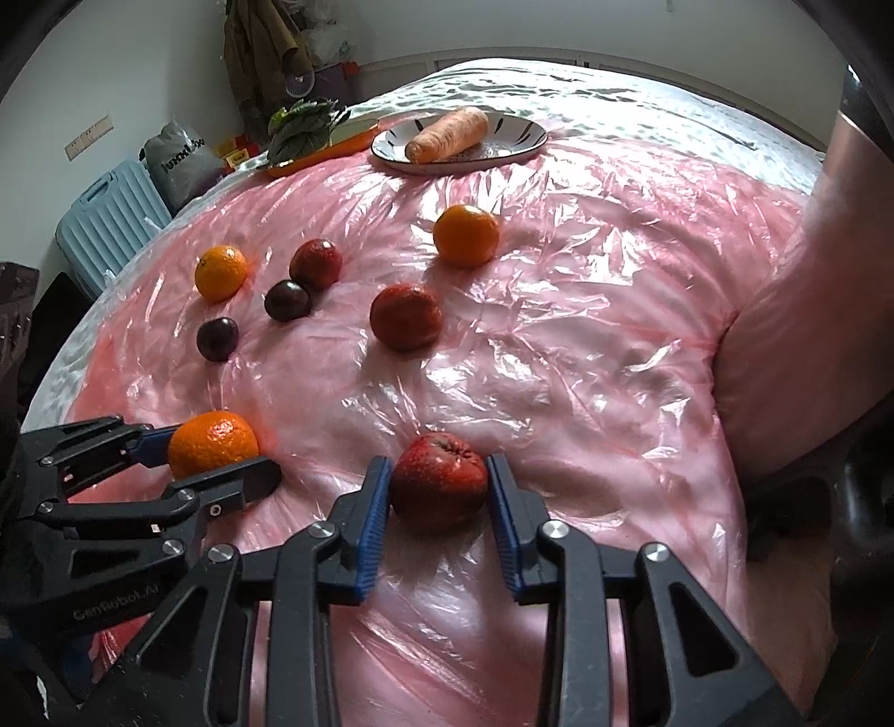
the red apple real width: 3 cm
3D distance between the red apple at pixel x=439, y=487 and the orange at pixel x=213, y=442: 10 cm
